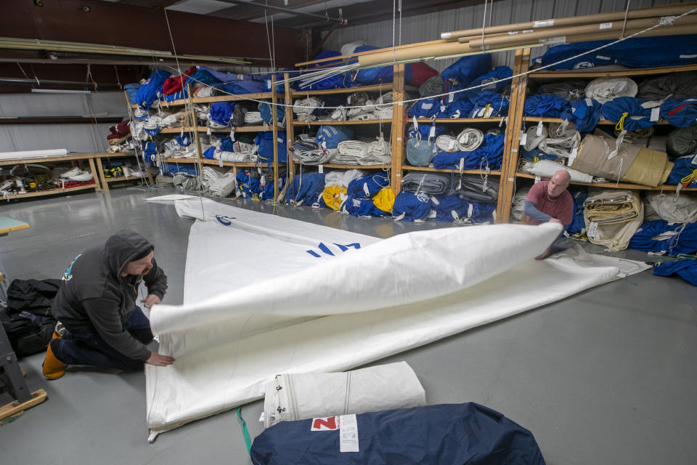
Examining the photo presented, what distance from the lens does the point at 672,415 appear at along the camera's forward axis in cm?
146

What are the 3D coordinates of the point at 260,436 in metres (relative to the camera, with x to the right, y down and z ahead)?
(-0.33, 0.76, 1.26)

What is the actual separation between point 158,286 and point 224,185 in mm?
4530

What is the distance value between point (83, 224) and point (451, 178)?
4.96m

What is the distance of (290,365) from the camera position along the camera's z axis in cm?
166

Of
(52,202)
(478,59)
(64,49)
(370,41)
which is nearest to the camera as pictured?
(64,49)

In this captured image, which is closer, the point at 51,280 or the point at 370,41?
the point at 51,280

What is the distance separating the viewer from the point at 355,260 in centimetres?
189

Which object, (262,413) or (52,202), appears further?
(52,202)

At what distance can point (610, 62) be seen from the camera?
10.3 ft

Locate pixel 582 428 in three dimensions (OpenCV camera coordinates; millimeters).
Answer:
(976, 816, 1401)

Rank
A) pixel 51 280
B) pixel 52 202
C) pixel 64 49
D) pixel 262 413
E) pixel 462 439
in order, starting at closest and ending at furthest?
pixel 462 439, pixel 262 413, pixel 51 280, pixel 64 49, pixel 52 202

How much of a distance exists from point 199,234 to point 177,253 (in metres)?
0.46

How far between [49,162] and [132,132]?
5.86 feet

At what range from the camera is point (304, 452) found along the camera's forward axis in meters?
1.14

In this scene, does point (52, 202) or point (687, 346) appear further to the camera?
point (52, 202)

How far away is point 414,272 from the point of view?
77.3 inches

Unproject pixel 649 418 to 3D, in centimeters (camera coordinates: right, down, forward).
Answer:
(129, 80, 144)

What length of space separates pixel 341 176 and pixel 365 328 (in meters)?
3.47

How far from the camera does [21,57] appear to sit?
3.33m

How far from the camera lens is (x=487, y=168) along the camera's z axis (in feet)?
12.8

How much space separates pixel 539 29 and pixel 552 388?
9.32 feet

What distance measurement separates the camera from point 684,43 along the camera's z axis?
2.73 m
